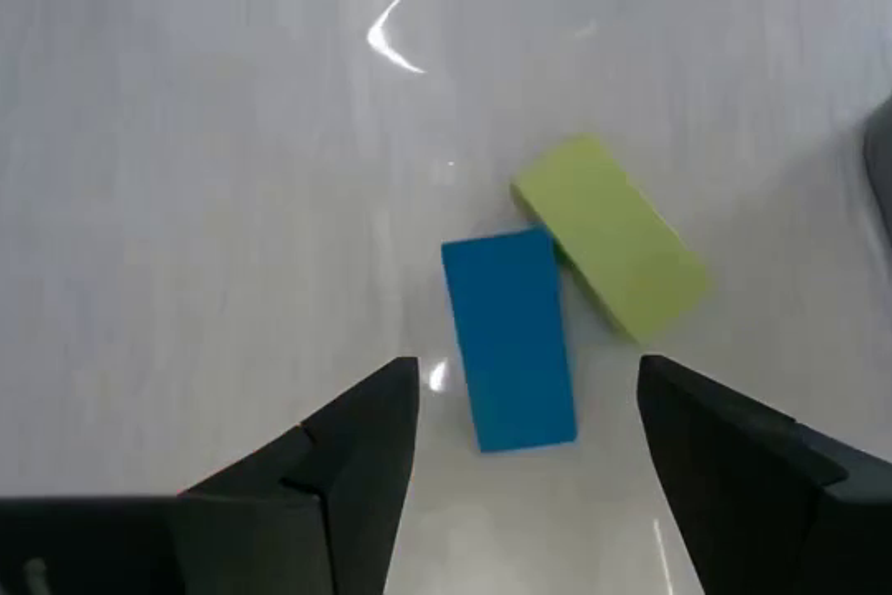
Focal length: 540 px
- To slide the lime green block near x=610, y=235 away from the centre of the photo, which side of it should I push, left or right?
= left
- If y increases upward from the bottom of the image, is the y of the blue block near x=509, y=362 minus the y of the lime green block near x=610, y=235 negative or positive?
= negative
